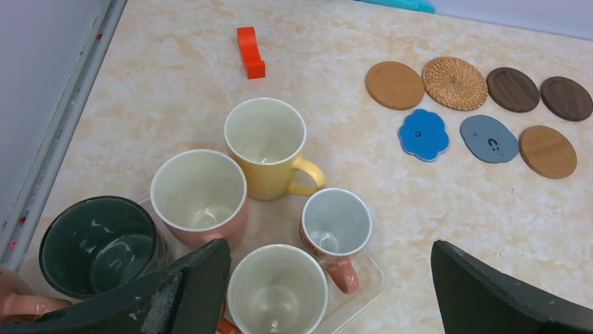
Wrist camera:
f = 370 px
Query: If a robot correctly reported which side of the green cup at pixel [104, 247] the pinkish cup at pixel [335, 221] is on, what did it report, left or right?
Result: Right.
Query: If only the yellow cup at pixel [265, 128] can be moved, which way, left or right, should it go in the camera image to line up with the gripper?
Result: Right.
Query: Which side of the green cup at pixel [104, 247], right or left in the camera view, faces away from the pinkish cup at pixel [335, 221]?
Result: Left.
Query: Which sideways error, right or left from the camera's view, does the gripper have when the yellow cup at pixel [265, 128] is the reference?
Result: Right.
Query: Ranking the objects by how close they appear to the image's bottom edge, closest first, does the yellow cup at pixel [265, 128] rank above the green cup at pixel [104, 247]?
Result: No.
